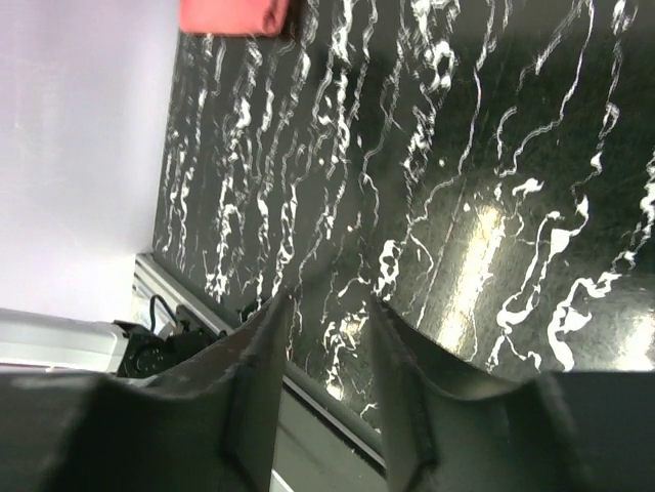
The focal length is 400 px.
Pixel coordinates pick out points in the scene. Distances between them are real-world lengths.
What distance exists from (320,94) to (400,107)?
0.12 m

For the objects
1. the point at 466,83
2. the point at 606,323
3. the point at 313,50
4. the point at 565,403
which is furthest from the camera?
the point at 313,50

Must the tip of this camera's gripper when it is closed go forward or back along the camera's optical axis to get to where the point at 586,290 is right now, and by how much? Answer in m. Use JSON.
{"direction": "forward", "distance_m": 0.146}

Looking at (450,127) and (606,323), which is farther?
(450,127)

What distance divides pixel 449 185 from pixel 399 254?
0.09 m

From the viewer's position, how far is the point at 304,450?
0.51m

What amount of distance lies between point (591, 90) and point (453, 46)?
125 millimetres

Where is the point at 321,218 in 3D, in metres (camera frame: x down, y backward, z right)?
(-0.037, -0.477, -0.012)

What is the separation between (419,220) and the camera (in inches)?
15.33

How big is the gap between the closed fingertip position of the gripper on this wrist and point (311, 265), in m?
0.34

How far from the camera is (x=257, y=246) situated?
0.56 m

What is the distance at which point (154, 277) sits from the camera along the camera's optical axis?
0.80 metres

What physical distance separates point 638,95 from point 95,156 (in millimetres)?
782

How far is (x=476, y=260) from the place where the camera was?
352 mm

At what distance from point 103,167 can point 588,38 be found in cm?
75.8

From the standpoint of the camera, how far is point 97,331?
520mm

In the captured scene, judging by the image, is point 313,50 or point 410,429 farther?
point 313,50

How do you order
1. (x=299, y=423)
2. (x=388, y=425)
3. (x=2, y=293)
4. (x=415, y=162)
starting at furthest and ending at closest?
1. (x=2, y=293)
2. (x=299, y=423)
3. (x=415, y=162)
4. (x=388, y=425)

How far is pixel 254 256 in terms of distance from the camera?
0.57 meters

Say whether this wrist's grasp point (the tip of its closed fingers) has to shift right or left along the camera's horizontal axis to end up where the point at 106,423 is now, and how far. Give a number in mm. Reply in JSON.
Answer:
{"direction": "left", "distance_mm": 19}

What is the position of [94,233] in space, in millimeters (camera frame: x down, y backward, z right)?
(-33, -773, -461)

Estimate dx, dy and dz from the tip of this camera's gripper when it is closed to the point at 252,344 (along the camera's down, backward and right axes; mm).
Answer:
(3, 53, -17)

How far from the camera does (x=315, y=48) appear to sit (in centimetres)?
47.2

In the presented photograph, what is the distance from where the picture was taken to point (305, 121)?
488 millimetres

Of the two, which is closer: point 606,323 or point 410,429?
point 410,429

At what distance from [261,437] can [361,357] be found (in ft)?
1.18

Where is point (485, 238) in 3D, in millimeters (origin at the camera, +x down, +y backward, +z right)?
(-10, -346, 133)
